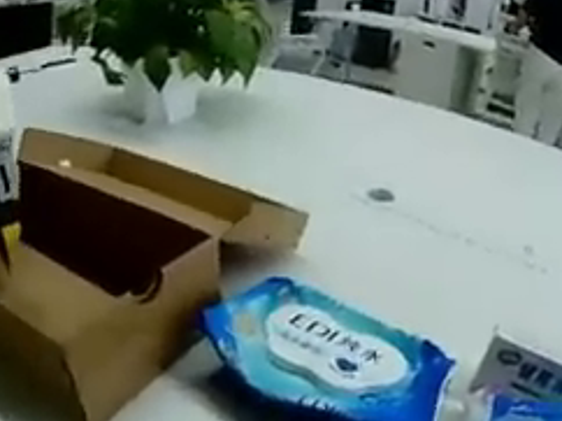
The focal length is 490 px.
<question>To get the potted plant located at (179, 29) out of the picture by the longest sideways route, do I slide it left or right?</question>
<answer>right</answer>
<question>Would the left-right distance between the blue wipes pack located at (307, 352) and the potted plant start shrinking if the blue wipes pack rolled toward the left of the picture?</question>
<answer>yes</answer>
<question>Where would the box located at (112, 277) land, bottom or top, once the image is given a quarter-turn clockwise?</question>
<answer>top</answer>
<question>Sorting the potted plant and the blue wipes pack by pixel row counted from the top, largest first, which ends up first in the list: the potted plant or the blue wipes pack?</question>
<answer>the blue wipes pack</answer>
